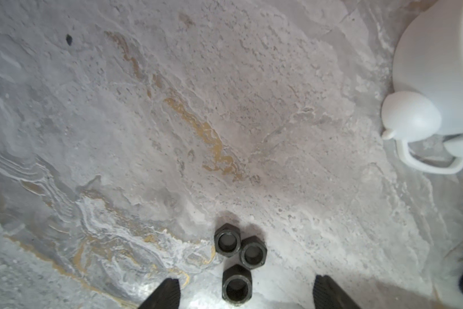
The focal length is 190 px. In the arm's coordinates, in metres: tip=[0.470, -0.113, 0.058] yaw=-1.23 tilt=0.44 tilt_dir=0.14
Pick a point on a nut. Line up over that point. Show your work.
Nut: at (237, 276)
Spot straight below the gripper: (242, 253)
Offset right in the picture ≈ -0.003 m
Offset up in the picture ≈ -0.016 m
Picture right, in the arm's axes = (cos(yaw), sin(yaw)) = (cos(-1.23), sin(-1.23)) = (0.334, -0.942)
Picture up, in the arm's axes = (-sin(yaw), cos(yaw)) = (0.942, 0.334)
Move = offset right · picture right + offset up · picture up = -0.003 · (0.334, -0.942) + (-0.016) · (0.942, 0.334) = (-0.016, -0.003) m
Goal = tip + move = (0.470, -0.113) + (-0.016, -0.003) = (0.454, -0.116) m
Length of the move = √((-0.016)² + (-0.003)²) = 0.016 m
Already lined up (within 0.02 m)? 0.016 < 0.02, so yes
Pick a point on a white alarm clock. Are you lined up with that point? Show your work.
White alarm clock: at (459, 68)
Spot straight below the gripper: (242, 253)
Offset right in the picture ≈ 0.114 m
Offset up in the picture ≈ 0.102 m
Picture right, in the arm's axes = (cos(yaw), sin(yaw)) = (cos(-1.23), sin(-1.23)) = (0.334, -0.942)
Picture up, in the arm's axes = (-sin(yaw), cos(yaw)) = (0.942, 0.334)
Move = offset right · picture right + offset up · picture up = 0.114 · (0.334, -0.942) + 0.102 · (0.942, 0.334) = (0.134, -0.073) m
Goal = tip + move = (0.470, -0.113) + (0.134, -0.073) = (0.604, -0.186) m
Length of the move = √(0.134² + (-0.073)²) = 0.153 m
Lined up (within 0.02 m)? 0.153 ≥ 0.02, so no
